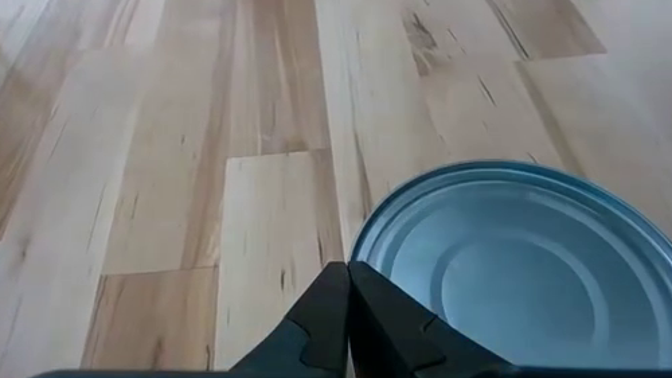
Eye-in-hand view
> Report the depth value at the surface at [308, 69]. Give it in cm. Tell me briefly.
Approximately 18.4 cm.
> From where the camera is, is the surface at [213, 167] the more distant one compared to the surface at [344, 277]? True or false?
True
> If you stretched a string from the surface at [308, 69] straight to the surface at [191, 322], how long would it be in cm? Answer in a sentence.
The distance is about 11.2 cm.
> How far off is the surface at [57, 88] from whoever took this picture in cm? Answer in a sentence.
That's 18.4 cm.
